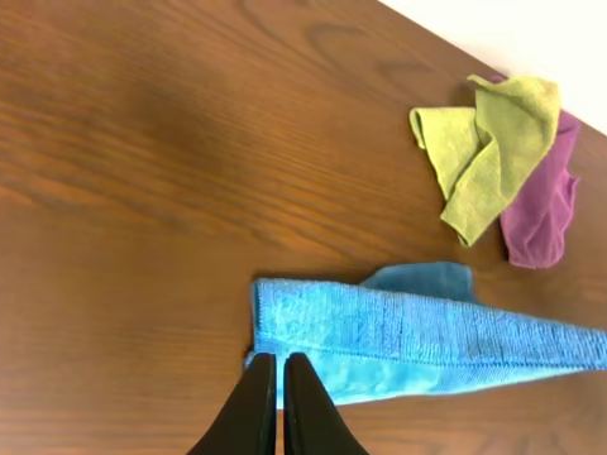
### In this picture, how far from the camera is the cloth at 414,341? Use centimeters. No need to be exact.
~34 cm

### how far the cloth at 414,341 from point 391,20
Use centimeters. No need to be exact.
~42 cm

### What distance is point 517,82 from the camera at? Use centimeters. No need to be exact.
~57 cm

### Need to know the nearer one: point 498,81 or point 476,202.
point 476,202

### How far back from the lens is point 449,271? Use centimeters. No need to be exact.
~49 cm

